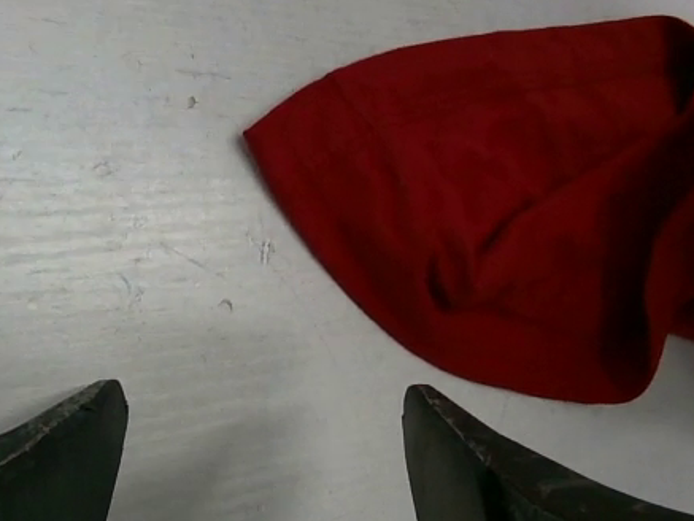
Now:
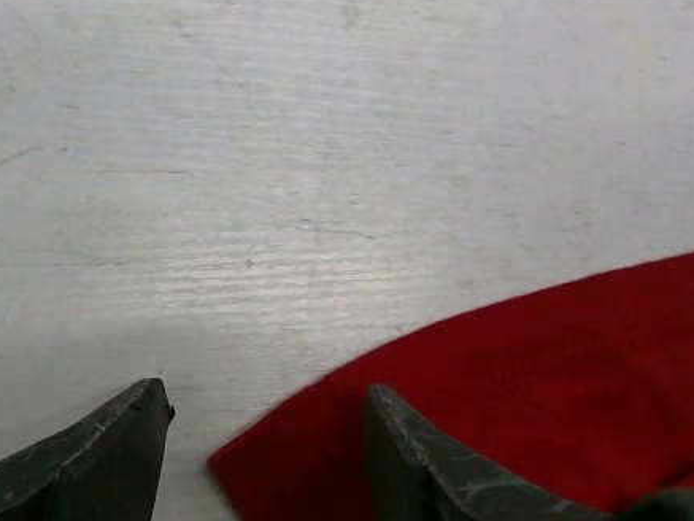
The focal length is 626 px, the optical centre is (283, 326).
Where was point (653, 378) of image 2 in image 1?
[539, 113]
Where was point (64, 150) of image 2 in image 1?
out of view
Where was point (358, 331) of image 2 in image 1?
[344, 46]
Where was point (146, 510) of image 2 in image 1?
on the gripper
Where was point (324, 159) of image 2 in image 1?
out of view
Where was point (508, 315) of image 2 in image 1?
[446, 51]
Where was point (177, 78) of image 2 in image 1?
out of view
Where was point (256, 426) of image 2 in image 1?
[275, 114]
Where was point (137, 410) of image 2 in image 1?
on the gripper
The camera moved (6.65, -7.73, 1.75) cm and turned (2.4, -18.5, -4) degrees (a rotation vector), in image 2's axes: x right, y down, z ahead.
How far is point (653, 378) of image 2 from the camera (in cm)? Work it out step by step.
In image 1: (539, 113)
Lens distortion: small
With the camera's turn undone = (539, 113) rotated by (-2.4, 18.5, 4) degrees = (834, 128)
Disparity in y = 128 - 378 = -250 px
Pixels from centre = 128 - 326 = -198 px
Depth = (focal length · move down - pixels from centre · move ahead) / disparity = (626 · (-7.73) - (-198) · 1.75) / (-250) = (-4838.98 - (-346.5)) / (-250) = -4492.48 / (-250) = 18.0 cm
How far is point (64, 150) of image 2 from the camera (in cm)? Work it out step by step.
In image 1: out of view, so can't triangulate
Depth by eye ≈ 15.0 cm
